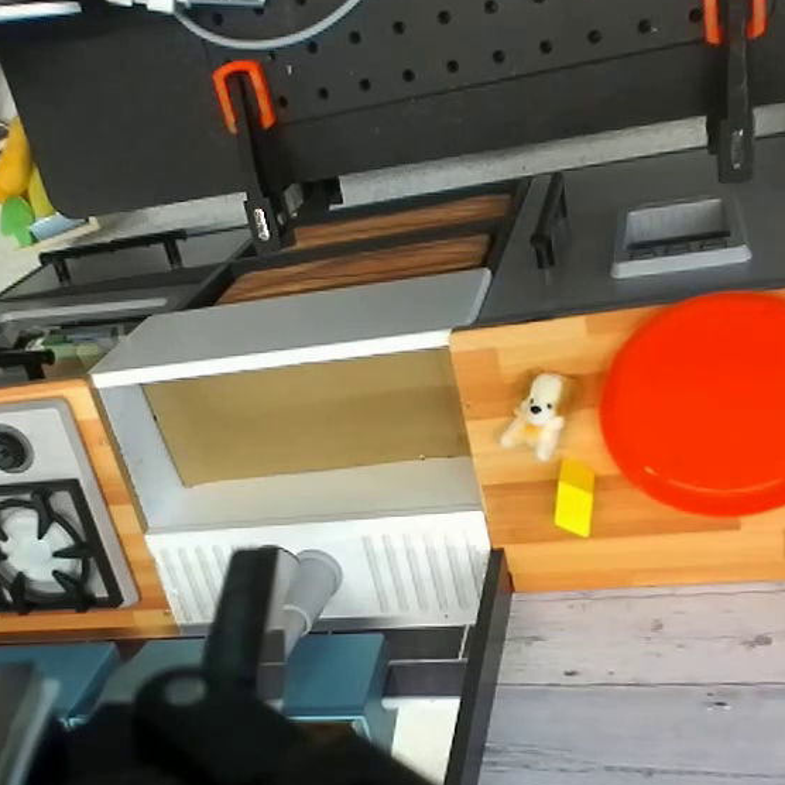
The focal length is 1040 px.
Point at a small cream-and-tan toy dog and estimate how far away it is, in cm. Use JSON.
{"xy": [538, 421], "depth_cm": 79.1}
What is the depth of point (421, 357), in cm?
93.3
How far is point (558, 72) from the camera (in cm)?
58.2
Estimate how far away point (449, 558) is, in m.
0.901
